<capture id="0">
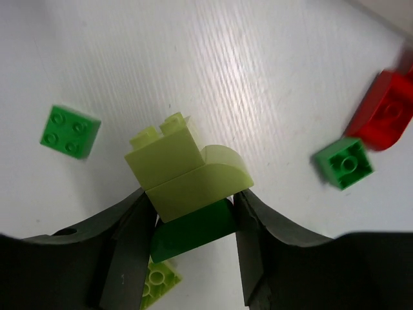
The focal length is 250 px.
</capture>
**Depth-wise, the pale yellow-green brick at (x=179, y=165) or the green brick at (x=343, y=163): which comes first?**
the pale yellow-green brick

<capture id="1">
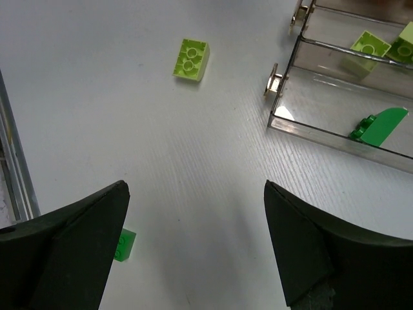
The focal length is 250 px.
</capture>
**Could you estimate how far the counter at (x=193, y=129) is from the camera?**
314 mm

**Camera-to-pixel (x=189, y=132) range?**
315 mm

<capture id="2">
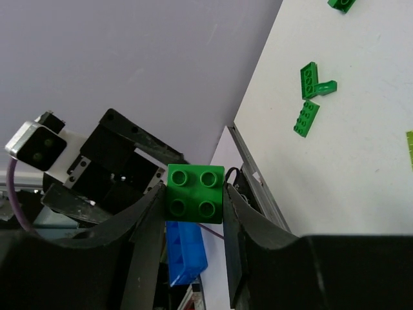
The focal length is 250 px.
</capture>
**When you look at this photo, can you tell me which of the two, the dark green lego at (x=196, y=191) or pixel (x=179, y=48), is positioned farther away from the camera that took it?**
pixel (x=179, y=48)

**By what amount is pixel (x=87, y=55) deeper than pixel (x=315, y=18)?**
146 mm

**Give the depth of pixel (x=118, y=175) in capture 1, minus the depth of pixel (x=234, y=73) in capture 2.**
-410 mm

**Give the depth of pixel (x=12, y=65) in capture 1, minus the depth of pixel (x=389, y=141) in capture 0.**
169 mm

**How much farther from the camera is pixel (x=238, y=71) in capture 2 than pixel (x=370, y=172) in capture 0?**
530 mm

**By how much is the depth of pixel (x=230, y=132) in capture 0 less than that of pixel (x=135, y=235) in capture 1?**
98 mm

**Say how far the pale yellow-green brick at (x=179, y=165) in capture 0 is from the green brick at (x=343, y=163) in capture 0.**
158 mm

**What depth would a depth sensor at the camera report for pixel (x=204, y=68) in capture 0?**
206 mm

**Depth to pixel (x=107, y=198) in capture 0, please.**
218 mm

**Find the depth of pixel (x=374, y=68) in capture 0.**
214 mm

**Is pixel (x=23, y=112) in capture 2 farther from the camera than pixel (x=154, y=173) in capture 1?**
yes

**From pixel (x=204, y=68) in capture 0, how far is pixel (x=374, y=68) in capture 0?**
146 mm

